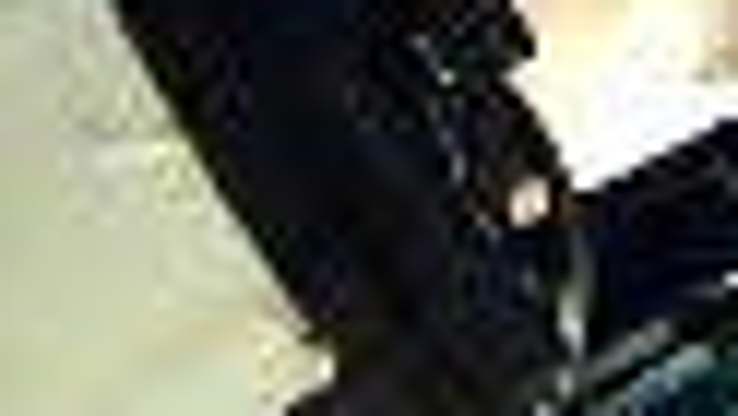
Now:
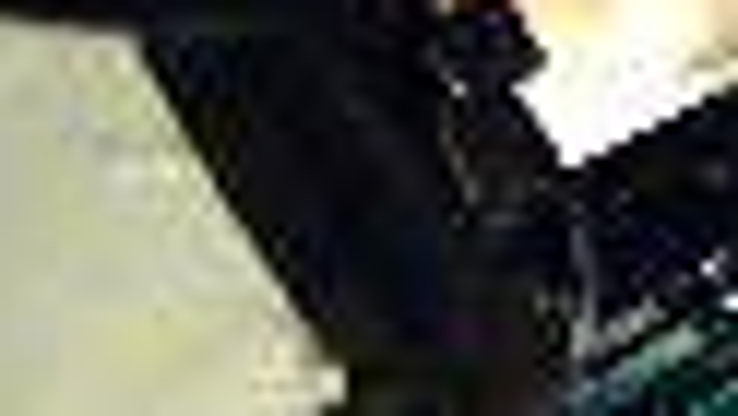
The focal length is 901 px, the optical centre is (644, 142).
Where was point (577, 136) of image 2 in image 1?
[594, 157]
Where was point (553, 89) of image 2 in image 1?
[565, 100]
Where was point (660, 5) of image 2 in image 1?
[680, 10]
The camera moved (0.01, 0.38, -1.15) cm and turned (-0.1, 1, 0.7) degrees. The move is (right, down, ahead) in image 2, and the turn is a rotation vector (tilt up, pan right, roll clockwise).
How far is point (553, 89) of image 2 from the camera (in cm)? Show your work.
In image 1: (565, 100)
Lens distortion: small
With the camera's turn undone = (565, 100) rotated by (0.1, -1, -0.7) degrees = (549, 99)
Shift in y = 99 − 89 = 10 px
Pixels from centre = 99 − 142 = -43 px
Depth = (focal length × move down − pixels from centre × move ahead) / shift = (901 × 0.38 − (-43) × (-1.15)) / 10 = (342.38 − 49.45) / 10 = 292.93 / 10 = 29.3 cm
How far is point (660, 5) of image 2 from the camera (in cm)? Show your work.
In image 1: (680, 10)
Lens distortion: small
With the camera's turn undone = (680, 10) rotated by (0.1, -1, -0.7) degrees = (663, 8)
Shift in x = 663 − 660 = 3 px, too small to triangulate
Estimated depth ≈ 28.6 cm
